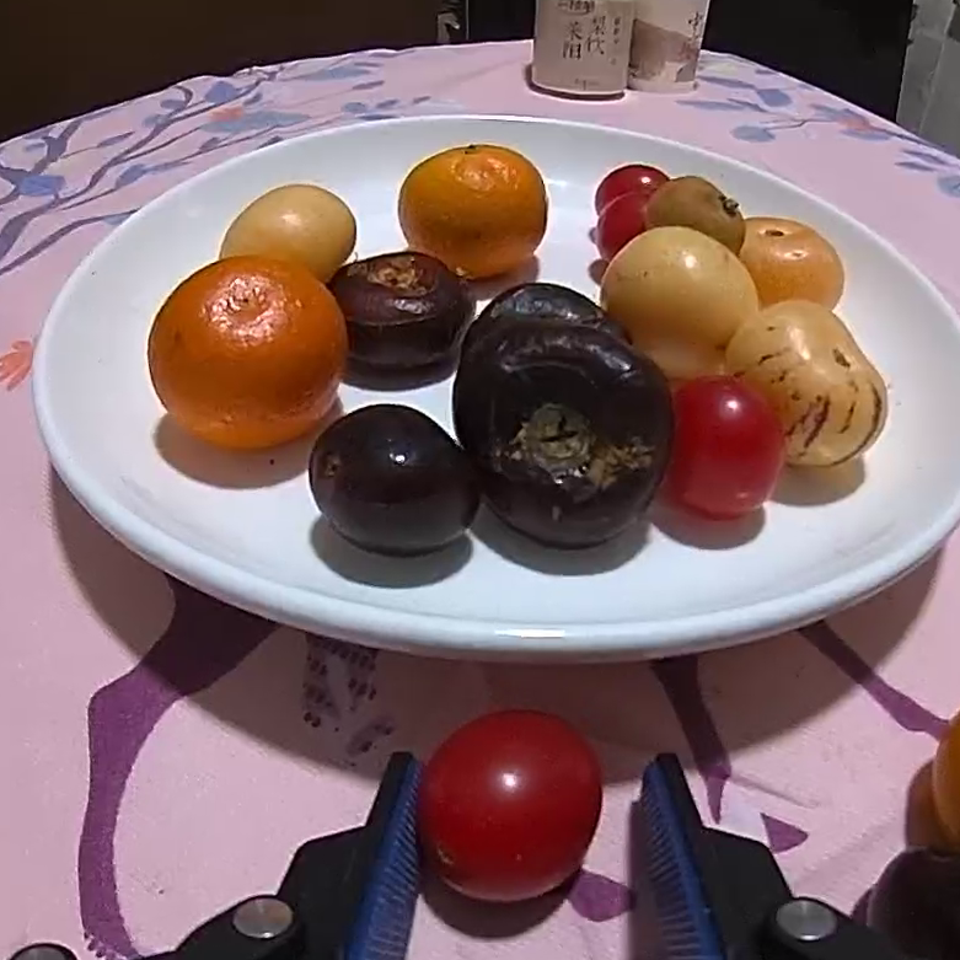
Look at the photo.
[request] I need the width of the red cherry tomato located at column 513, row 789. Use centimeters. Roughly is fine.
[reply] ~3 centimeters
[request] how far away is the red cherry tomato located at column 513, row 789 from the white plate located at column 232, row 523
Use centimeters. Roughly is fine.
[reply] ~9 centimeters
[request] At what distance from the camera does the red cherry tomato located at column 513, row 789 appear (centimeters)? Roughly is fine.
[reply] ~10 centimeters
